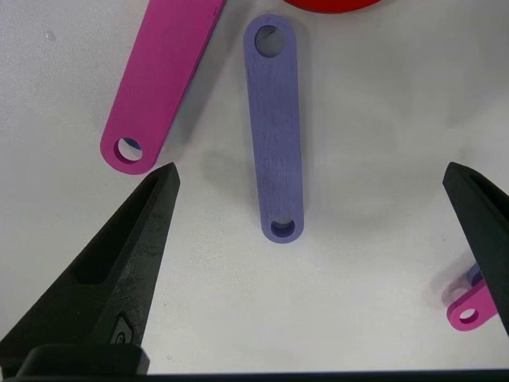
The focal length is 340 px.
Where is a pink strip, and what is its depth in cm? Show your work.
Location: (179, 22)
Opposite edges: (127, 66), (185, 91)
Apparent size = sqrt((185 - 127)^2 + (91 - 66)^2) = 63 px
True size: about 2.0 cm
Depth = focal length * true size / apparent size = 340 * 2.0 / 63 = 10.8 cm
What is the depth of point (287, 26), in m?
0.115
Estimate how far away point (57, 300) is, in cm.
7.1
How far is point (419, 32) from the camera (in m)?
0.123
